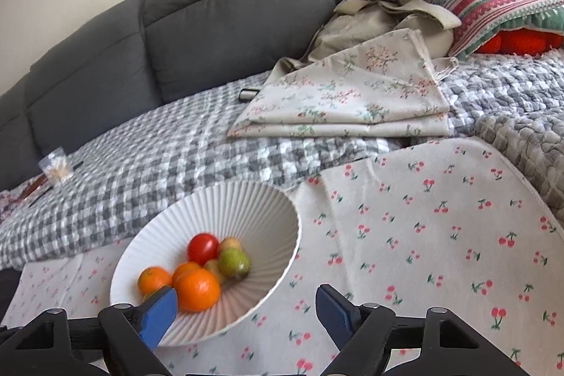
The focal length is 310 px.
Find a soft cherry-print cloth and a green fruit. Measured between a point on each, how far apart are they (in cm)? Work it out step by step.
Soft cherry-print cloth: pixel (413, 230), depth ≈ 26.0 cm
Green fruit: pixel (233, 262), depth ≈ 28.4 cm
Difference across the image ≈ 17.0 cm
Depth difference = 28.4 − 26.0 = 2.4 cm
Distance = √(difference across the image² + depth difference²) = √(17.0² + 2.4²) = 17.2 cm
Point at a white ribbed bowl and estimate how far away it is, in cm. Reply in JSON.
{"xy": [254, 212], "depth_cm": 34.2}
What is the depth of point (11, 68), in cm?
103.0
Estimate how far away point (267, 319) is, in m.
0.26
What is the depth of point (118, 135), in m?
0.80
